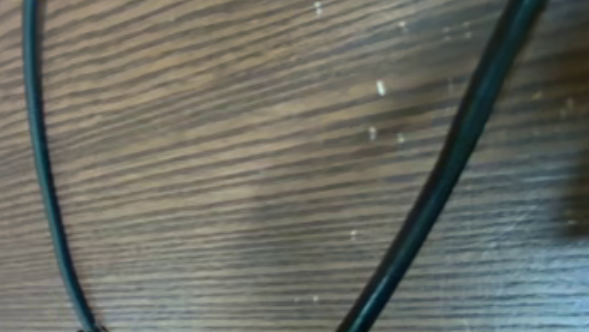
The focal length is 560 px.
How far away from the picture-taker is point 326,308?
153 mm

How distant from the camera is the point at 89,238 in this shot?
7.58 inches

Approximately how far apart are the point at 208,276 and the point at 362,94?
0.256 feet

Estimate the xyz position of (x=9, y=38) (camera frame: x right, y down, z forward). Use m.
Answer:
(-0.091, -0.041, 0.180)

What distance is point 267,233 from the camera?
0.154m

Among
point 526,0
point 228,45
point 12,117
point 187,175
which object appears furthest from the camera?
point 12,117

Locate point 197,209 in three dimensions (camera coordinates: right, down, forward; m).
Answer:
(-0.028, 0.013, 0.164)

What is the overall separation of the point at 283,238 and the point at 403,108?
0.051 meters

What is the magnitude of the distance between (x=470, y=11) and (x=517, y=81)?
0.056ft

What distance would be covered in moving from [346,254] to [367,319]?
0.060 feet

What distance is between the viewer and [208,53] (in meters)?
0.145

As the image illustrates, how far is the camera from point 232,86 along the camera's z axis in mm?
144

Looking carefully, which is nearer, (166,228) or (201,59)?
(201,59)

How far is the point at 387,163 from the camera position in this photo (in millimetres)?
130

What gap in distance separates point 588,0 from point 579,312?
2.60 inches

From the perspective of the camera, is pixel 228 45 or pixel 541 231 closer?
pixel 541 231

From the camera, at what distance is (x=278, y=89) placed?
0.454 ft

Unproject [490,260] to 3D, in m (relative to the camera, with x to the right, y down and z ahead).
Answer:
(0.045, 0.022, 0.125)

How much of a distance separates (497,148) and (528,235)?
2.1cm

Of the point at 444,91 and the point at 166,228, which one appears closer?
the point at 444,91

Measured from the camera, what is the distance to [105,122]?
0.171m

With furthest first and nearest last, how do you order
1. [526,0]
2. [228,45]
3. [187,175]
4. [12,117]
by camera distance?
[12,117]
[187,175]
[228,45]
[526,0]

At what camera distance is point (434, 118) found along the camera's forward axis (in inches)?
4.78
